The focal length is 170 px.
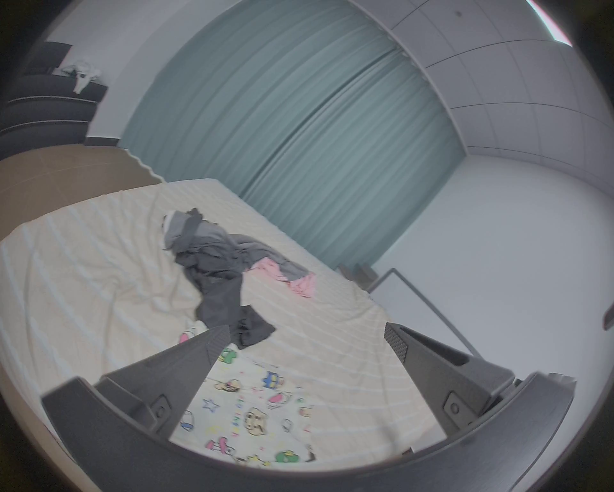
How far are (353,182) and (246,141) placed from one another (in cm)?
110.6

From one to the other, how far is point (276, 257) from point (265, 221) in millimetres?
632

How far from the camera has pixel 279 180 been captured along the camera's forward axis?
148.6cm

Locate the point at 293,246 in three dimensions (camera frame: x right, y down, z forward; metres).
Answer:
(-0.101, 0.003, 1.317)

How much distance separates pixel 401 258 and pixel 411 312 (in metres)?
0.689

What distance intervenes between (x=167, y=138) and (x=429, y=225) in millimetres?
2961

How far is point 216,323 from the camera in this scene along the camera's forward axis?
0.297 meters

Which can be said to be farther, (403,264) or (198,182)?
(403,264)

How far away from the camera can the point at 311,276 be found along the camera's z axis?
2.691 ft

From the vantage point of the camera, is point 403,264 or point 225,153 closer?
point 225,153

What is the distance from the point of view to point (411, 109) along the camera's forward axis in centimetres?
131.7

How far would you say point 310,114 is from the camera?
1.266 metres

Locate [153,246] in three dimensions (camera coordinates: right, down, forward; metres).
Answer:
(-0.417, 0.001, 0.355)

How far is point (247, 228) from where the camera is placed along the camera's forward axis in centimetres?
91.7

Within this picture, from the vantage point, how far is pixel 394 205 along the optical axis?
1777 millimetres

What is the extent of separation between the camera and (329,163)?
1.489 metres

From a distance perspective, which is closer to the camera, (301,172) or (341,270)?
(301,172)

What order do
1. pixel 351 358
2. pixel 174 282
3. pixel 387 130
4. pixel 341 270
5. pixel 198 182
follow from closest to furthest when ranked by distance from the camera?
pixel 174 282
pixel 351 358
pixel 198 182
pixel 387 130
pixel 341 270

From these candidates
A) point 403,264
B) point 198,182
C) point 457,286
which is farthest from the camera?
point 403,264

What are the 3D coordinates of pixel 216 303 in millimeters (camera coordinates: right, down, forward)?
(-193, 123, 319)

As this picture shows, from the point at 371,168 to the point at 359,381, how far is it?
5.779 feet

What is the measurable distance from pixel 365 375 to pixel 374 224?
5.254ft

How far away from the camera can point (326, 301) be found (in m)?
0.931
